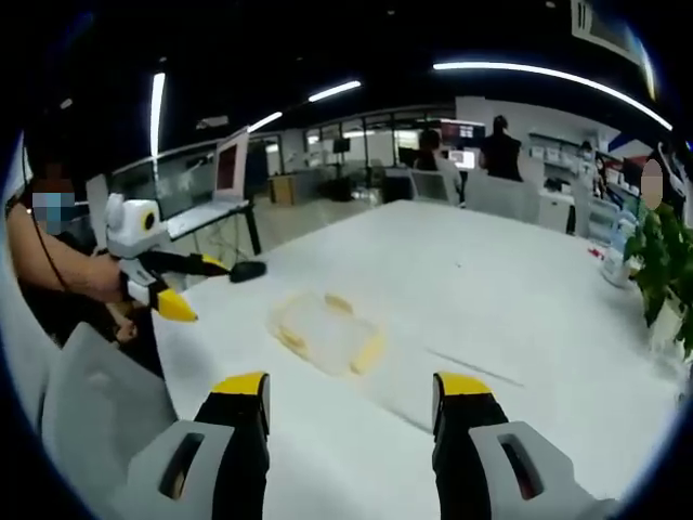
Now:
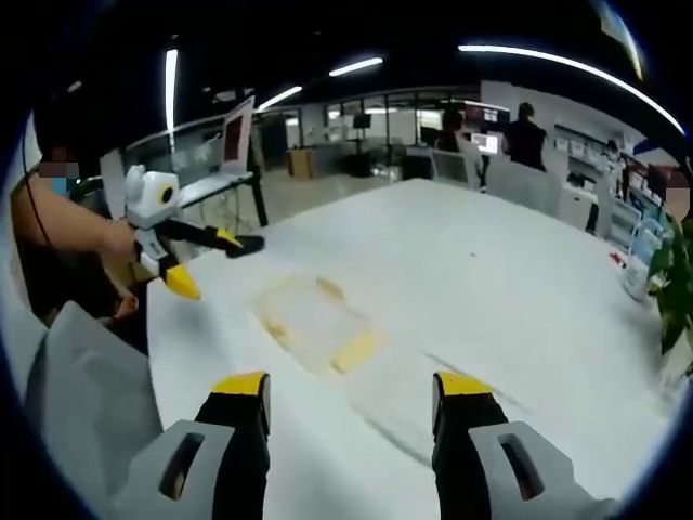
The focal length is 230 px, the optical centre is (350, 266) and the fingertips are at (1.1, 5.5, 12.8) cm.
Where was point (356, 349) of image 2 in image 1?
[368, 353]
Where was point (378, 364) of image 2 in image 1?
[389, 363]
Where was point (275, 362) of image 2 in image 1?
[296, 370]
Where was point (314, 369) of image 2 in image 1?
[332, 373]
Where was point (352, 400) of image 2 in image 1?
[369, 396]
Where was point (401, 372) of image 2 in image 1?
[410, 368]
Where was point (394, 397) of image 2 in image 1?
[408, 389]
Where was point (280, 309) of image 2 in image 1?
[297, 324]
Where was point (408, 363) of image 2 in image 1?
[415, 360]
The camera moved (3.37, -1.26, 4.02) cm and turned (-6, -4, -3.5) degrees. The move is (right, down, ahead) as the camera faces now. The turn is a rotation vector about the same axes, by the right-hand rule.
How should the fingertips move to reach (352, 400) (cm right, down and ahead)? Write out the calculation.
In image 1: (369, 396)
Lens distortion: significant, but it mostly cancels in the depth
With the camera's turn undone = (369, 396) rotated by (6, 4, 3.5) degrees = (377, 368)
Shift in y = 368 - 400 = -32 px
Pixels from centre = 368 - 266 = 102 px
Depth = (focal length * move down - pixels from centre * move ahead) / shift = (230 * (-1.26) - 102 * 4.02) / (-32) = (-289.8 - 410.04) / (-32) = -699.84 / (-32) = 21.9 cm
Right of the camera ≈ 0.2 cm
Down from the camera ≈ 14.5 cm
From the fingertips = (right, down, depth) - fingertips = (0.2, 14.5, 21.9) - (1.1, 5.5, 12.8) = (-0.9, 9.0, 9.1) cm
If I closed now, would that point be between the fingertips? no
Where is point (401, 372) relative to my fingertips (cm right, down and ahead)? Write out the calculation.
In image 1: (410, 368)
Lens distortion: small
With the camera's turn undone = (410, 368) rotated by (6, 4, 3.5) degrees = (419, 346)
Shift in y = 346 - 372 = -26 px
Pixels from centre = 346 - 266 = 80 px
Depth = (focal length * move down - pixels from centre * move ahead) / shift = (230 * (-1.26) - 80 * 4.02) / (-26) = (-289.8 - 321.6) / (-26) = -611.4 / (-26) = 23.5 cm
Right of the camera ≈ 5.7 cm
Down from the camera ≈ 11.9 cm
From the fingertips = (right, down, depth) - fingertips = (5.7, 11.9, 23.5) - (1.1, 5.5, 12.8) = (4.6, 6.4, 10.7) cm
If I closed now, would that point be between the fingertips? no
